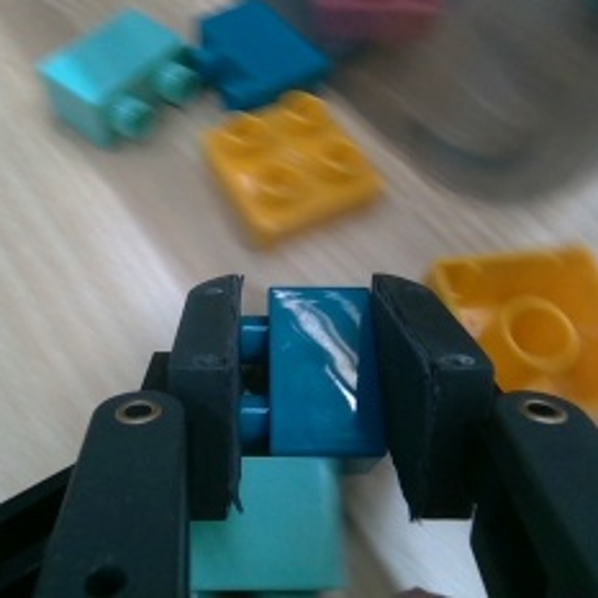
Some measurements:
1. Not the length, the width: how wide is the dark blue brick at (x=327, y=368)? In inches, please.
0.6 in.
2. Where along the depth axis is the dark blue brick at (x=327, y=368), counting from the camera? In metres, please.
0.081 m.
